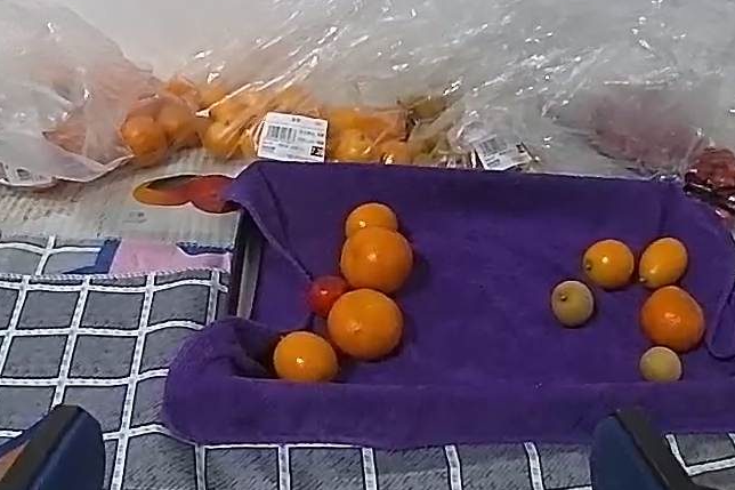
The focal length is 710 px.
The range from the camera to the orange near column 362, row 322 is thirty-eight centimetres.
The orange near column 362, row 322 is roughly four centimetres across.
